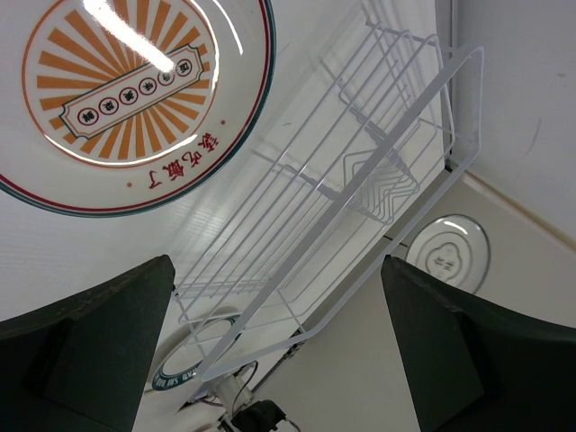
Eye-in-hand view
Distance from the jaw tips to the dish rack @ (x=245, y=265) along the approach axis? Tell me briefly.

Looks like 19.7cm.

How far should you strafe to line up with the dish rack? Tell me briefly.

Just about 6.0cm left.

